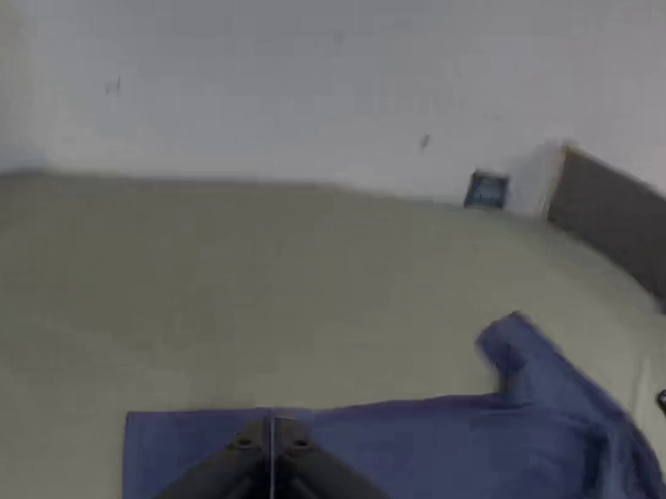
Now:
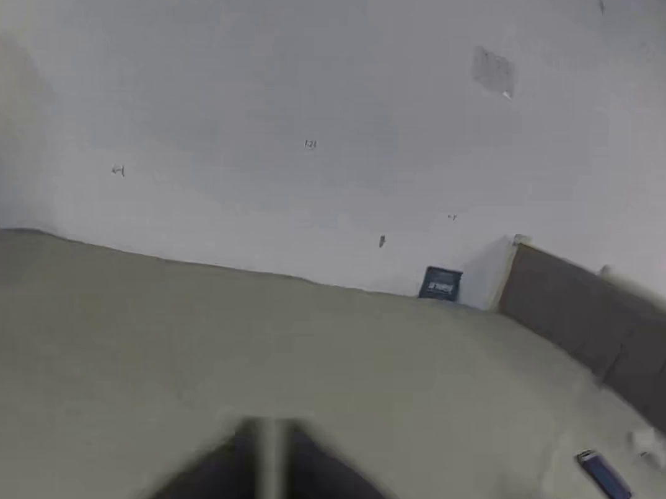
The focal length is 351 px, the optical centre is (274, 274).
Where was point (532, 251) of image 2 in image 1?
[582, 160]
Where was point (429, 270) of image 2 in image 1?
[475, 178]
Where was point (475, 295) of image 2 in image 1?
[523, 202]
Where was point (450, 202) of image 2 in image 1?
[495, 101]
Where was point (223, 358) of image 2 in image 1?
[274, 296]
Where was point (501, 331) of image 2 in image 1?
[557, 245]
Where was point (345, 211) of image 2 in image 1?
[382, 110]
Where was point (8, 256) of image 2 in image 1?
out of view
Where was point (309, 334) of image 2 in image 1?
[367, 255]
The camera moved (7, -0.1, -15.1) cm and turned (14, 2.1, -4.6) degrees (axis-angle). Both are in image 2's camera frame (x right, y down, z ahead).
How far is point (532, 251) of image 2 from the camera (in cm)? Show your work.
Same point in image 1: (582, 160)
Lens distortion: too large to triangulate
Depth: about 114.5 cm
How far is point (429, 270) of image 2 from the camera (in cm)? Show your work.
Same point in image 1: (475, 178)
Lens distortion: too large to triangulate
Depth: about 133.3 cm
